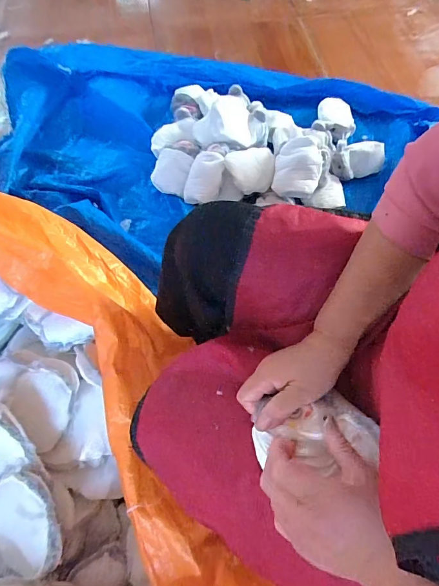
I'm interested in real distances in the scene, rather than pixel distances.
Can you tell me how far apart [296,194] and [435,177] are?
2.187 ft

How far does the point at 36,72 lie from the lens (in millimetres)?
1149

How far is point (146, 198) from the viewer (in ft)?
3.597

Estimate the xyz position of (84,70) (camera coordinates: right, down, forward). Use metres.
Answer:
(-0.410, -0.681, 1.179)

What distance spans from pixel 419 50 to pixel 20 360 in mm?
1655

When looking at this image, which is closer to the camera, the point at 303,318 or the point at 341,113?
the point at 303,318

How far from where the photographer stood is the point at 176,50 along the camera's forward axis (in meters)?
1.754

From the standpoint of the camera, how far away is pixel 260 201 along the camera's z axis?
1.008 m

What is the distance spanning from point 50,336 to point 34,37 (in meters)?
1.594

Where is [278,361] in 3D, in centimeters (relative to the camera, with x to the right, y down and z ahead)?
(6.2, 7.2, 38.3)

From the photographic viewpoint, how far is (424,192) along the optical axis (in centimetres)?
32.3

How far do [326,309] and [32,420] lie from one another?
0.498m

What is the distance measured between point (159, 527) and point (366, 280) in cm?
41.7

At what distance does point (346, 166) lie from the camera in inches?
40.52

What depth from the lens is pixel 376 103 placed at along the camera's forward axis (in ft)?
3.740

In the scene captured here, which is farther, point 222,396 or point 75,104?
point 75,104

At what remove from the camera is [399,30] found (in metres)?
1.367

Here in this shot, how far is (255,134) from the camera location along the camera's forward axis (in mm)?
1042

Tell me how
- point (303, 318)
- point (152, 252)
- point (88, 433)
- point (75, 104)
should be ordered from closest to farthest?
point (303, 318), point (88, 433), point (152, 252), point (75, 104)

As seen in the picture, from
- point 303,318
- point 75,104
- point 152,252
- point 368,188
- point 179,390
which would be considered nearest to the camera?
point 303,318

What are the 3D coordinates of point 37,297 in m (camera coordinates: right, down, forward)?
(-0.277, 0.008, 0.584)

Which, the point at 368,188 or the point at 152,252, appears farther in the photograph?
the point at 368,188

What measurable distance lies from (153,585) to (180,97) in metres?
1.164
